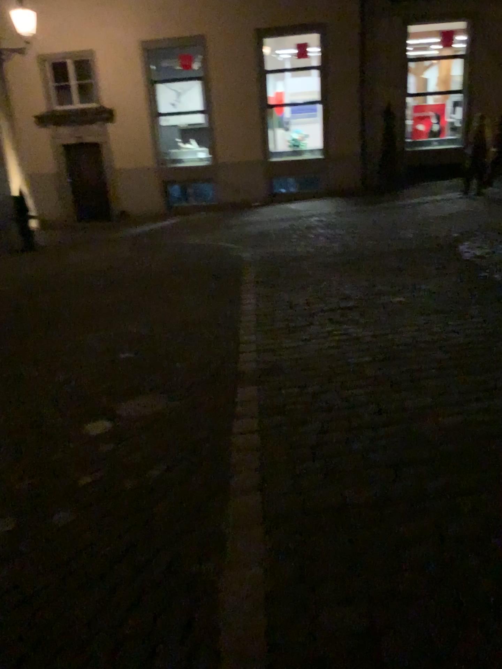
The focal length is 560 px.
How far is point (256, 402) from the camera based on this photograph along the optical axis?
3289 millimetres

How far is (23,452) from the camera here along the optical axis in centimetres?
290

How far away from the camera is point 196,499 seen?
2.42m

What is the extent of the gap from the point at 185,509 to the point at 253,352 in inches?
73.5

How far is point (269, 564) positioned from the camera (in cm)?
198

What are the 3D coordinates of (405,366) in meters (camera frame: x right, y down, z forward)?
(0.98, 0.24, 3.53)

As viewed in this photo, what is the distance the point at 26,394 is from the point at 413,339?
8.73ft

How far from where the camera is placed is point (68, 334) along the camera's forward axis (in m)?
4.93

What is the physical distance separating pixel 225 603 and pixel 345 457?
0.98m

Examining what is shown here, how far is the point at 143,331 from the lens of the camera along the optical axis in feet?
15.9

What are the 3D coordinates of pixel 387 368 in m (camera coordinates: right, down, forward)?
(0.87, 0.26, 3.53)

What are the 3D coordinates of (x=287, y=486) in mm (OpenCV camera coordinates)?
(164, 691, 2428)

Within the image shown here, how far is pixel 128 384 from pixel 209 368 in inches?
22.2

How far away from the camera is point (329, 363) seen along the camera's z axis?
12.2ft

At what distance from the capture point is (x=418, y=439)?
2664 mm

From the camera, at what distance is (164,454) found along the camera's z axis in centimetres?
281
